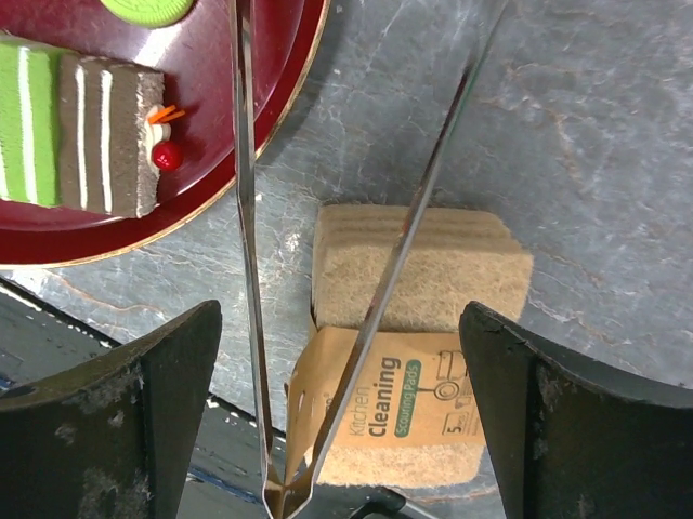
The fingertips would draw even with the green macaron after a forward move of 10.9 centimeters.
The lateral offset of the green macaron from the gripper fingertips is 7.9 centimeters to the left.
